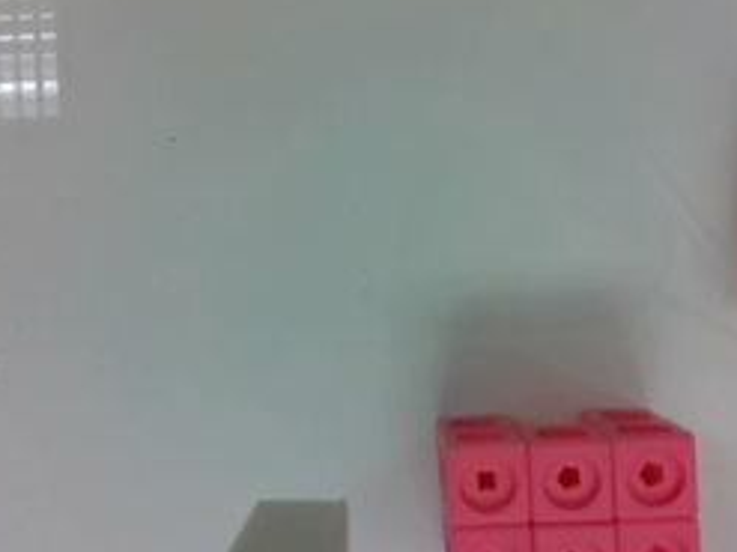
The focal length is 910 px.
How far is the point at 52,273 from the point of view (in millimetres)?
256

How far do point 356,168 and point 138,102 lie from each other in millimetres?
62

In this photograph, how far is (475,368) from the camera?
0.25 meters

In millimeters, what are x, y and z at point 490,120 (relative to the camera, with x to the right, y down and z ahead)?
(34, -43, 251)

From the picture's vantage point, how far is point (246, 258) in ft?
0.83

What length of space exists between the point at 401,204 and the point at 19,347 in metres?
0.11

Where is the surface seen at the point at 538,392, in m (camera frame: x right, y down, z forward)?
(0.047, 0.032, 0.252)

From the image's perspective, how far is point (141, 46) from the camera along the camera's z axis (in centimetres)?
25.4

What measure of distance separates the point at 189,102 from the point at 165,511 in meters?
0.11

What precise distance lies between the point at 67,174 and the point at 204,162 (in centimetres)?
3.8

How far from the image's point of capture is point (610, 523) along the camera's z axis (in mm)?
214

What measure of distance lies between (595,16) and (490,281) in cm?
7.7

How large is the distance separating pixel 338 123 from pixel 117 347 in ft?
0.28

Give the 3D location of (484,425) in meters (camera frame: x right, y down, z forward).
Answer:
(0.031, 0.039, 0.239)

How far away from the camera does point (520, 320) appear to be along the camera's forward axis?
0.826 feet

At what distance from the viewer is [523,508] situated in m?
0.21

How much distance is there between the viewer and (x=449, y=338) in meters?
0.25

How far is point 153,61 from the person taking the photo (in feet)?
0.83
